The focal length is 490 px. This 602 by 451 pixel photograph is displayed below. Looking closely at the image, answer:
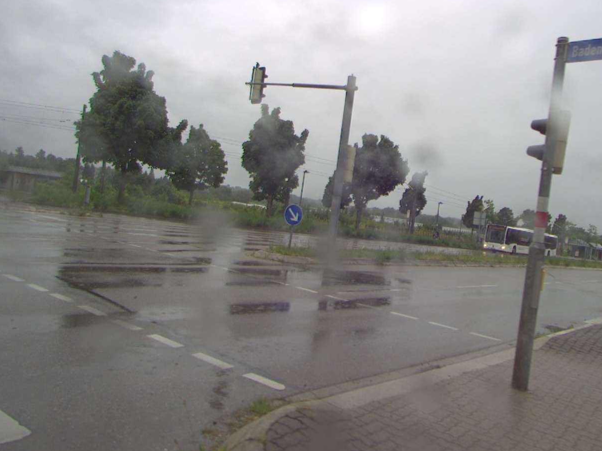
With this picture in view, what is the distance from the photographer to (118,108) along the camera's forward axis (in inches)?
1234

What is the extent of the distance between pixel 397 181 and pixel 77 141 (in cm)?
2621

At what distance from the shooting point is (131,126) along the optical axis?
31.6m

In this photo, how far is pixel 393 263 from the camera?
16.3 metres

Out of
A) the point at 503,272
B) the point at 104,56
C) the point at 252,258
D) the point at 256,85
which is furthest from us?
the point at 104,56

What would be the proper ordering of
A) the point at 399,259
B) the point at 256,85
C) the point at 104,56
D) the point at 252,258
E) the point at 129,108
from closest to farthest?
the point at 252,258 → the point at 399,259 → the point at 256,85 → the point at 129,108 → the point at 104,56

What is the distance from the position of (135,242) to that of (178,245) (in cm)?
128

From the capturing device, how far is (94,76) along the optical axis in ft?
110

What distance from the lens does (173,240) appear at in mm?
16328

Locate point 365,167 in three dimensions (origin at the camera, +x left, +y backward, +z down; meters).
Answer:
(-5.98, -44.98, -5.15)

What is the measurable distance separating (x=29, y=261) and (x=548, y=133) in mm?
8365

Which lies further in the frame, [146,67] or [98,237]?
[146,67]

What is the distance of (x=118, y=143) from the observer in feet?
104

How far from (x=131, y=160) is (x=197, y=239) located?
18.4m

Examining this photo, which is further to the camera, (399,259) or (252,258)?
(399,259)

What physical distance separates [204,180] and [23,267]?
46.0m

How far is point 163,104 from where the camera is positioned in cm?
3501

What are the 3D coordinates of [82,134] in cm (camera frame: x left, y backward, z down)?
(1293, -3170, -532)

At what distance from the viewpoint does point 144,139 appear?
31698mm

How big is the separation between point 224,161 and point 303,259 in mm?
40713

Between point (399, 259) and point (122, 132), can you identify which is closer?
point (399, 259)

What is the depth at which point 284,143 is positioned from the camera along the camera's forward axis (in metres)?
37.7

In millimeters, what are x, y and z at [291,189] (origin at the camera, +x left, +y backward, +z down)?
(898, -57966, -4039)
